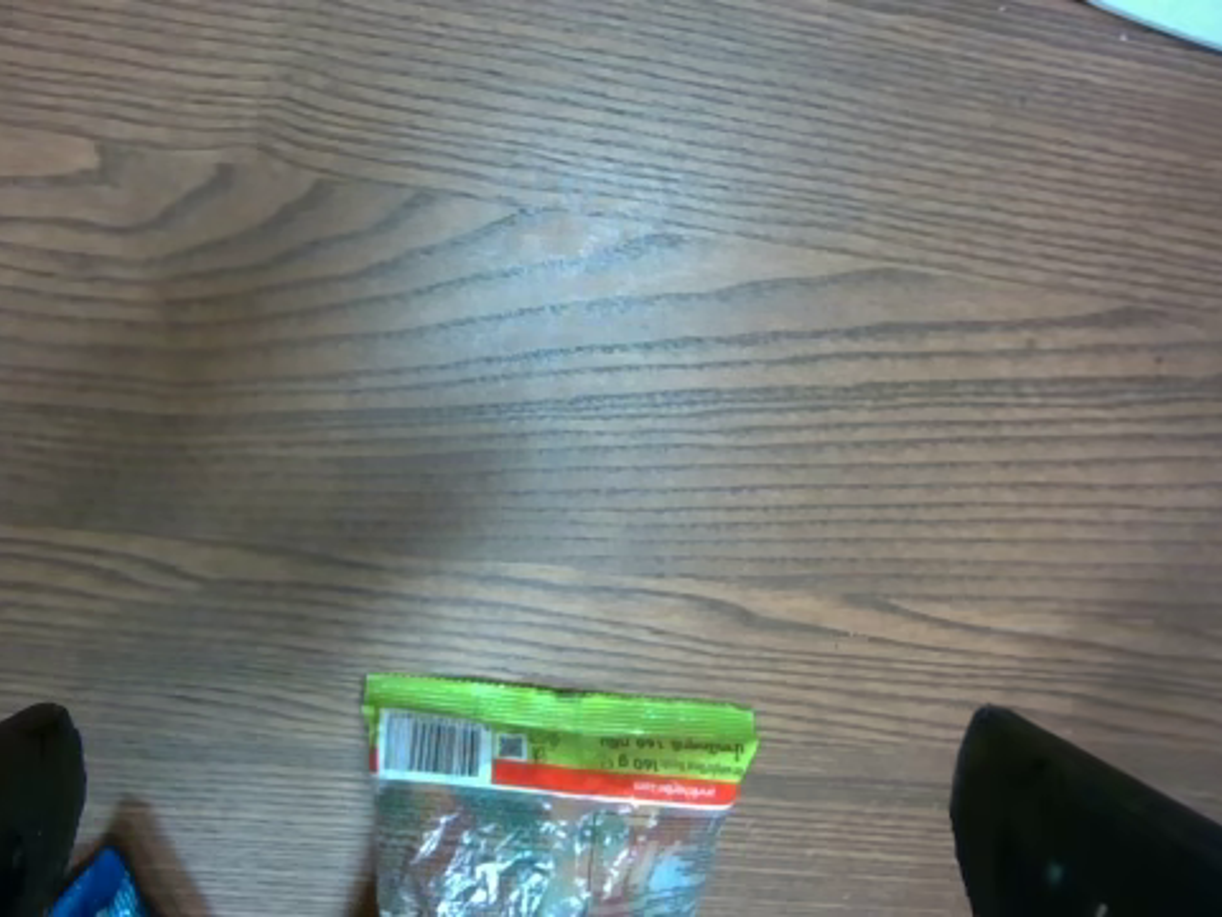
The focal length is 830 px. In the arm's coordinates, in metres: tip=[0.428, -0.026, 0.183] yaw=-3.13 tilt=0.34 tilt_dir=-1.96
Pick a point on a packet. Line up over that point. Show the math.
Packet: at (556, 790)
Where the gripper would land: (426, 482)
Gap right in the picture ≈ 0.048 m
Gap up in the picture ≈ -0.116 m
Picture right, in the arm's axes = (cos(yaw), sin(yaw)) = (cos(-3.13), sin(-3.13)) = (-1.000, -0.012)
Picture up, in the arm's axes = (-sin(yaw), cos(yaw)) = (0.012, -1.000)
Move = gap right * picture right + gap up * picture up = 0.048 * (-1.000, -0.012) + (-0.116) * (0.012, -1.000) = (-0.049, 0.115) m
New position = tip + move = (0.428, -0.026) + (-0.049, 0.115) = (0.379, 0.089) m
Length of the move = sqrt((-0.049)^2 + 0.115^2) = 0.125 m
Lined up already (within 0.02 m)? 0.125 >= 0.02, so no
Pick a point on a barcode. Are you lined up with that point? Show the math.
Barcode: at (431, 747)
Where the gripper would land: (426, 482)
Gap right in the picture ≈ 0.002 m
Gap up in the picture ≈ -0.096 m
Picture right, in the arm's axes = (cos(yaw), sin(yaw)) = (cos(-3.13), sin(-3.13)) = (-1.000, -0.012)
Picture up, in the arm's axes = (-sin(yaw), cos(yaw)) = (0.012, -1.000)
Move = gap right * picture right + gap up * picture up = 0.002 * (-1.000, -0.012) + (-0.096) * (0.012, -1.000) = (-0.003, 0.096) m
New position = tip + move = (0.428, -0.026) + (-0.003, 0.096) = (0.425, 0.070) m
Length of the move = sqrt((-0.003)^2 + 0.096^2) = 0.096 m
Lined up (within 0.02 m)? 0.096 >= 0.02, so no
